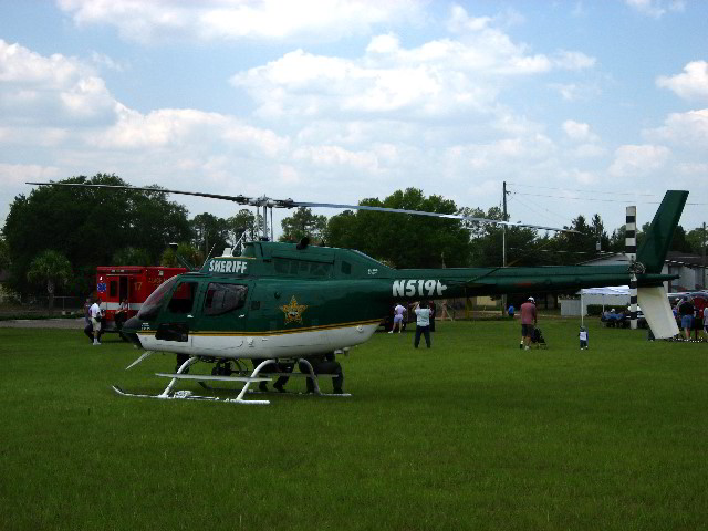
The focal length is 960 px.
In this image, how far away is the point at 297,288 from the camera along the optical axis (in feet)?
54.5

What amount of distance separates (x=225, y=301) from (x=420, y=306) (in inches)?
661

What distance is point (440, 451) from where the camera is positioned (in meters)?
11.1

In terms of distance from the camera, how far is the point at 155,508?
8.29 meters

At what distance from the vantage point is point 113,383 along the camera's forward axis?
63.0 feet

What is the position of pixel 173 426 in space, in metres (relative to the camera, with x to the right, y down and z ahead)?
(-2.46, 2.19, 13.00)

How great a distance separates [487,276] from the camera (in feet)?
54.1

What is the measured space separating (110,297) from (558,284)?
25291 mm

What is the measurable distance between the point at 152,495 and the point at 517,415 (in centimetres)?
708

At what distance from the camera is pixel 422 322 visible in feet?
105

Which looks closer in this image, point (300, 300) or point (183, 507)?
point (183, 507)

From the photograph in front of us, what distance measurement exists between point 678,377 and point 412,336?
20.7 m

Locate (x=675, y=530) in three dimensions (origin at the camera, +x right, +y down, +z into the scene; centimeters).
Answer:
(257, 212, 764)

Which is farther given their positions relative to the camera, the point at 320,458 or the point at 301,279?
the point at 301,279

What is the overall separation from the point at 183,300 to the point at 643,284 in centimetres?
799

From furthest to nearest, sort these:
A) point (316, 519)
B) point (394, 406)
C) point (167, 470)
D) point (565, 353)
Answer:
point (565, 353)
point (394, 406)
point (167, 470)
point (316, 519)

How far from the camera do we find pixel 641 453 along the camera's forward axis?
36.4 feet

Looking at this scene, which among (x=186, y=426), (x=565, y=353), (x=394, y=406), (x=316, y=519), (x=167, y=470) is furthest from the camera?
(x=565, y=353)

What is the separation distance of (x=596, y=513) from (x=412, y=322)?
49.8 meters

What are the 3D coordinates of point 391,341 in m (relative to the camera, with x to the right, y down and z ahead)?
(1.45, 2.97, 37.50)

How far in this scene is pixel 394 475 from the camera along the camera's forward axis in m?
9.76

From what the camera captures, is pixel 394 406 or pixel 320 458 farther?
pixel 394 406

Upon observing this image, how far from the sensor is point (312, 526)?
7750 millimetres
